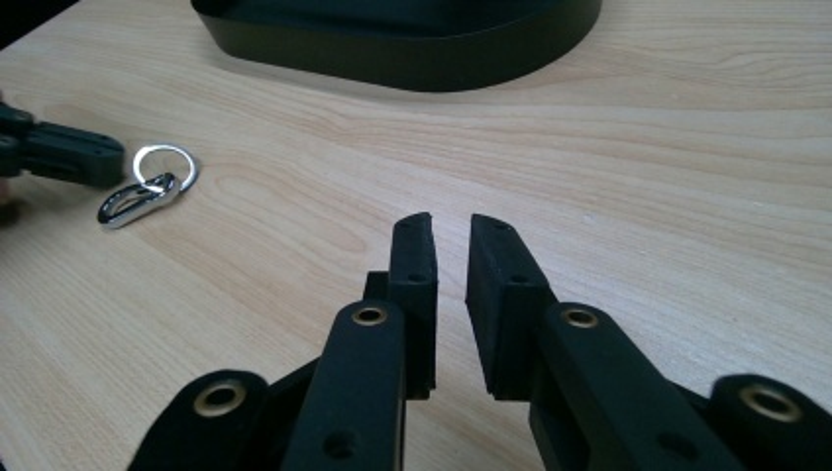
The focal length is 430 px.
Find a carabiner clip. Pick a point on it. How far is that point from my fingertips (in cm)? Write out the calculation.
Where the fingertips would meet: pixel (448, 268), depth ≈ 11.2 cm
Carabiner clip: pixel (140, 199), depth ≈ 22.8 cm
Forward = object depth − fingertip depth = 22.8 − 11.2 = 11.6 cm
Right of the fingertips ≈ -15.6 cm
Down from the fingertips ≈ -2.8 cm
Straight-line distance = √(forward² + right² + down²) = √(11.6² + (-15.6)² + (-2.8)²) = 19.6 cm
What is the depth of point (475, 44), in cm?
19.6
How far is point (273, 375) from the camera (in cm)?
14.9
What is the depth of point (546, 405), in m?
0.075
